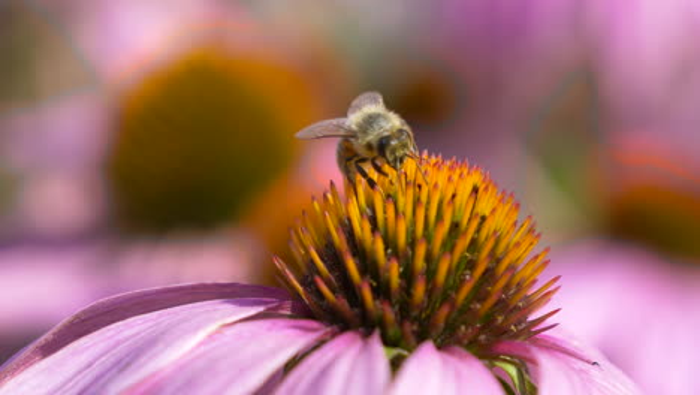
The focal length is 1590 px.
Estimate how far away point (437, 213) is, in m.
0.161
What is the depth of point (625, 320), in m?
0.249
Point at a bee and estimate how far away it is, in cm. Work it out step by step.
Location: (367, 136)
Edge pixels: (302, 129), (416, 147)
Apparent size = √((416 - 302)² + (147 - 129)²) = 115 px
Actual size ≈ 1.2 cm
Depth = focal length · actual size / apparent size = 1590 · 1.2 / 115 = 16.6 cm
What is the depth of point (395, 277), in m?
0.152
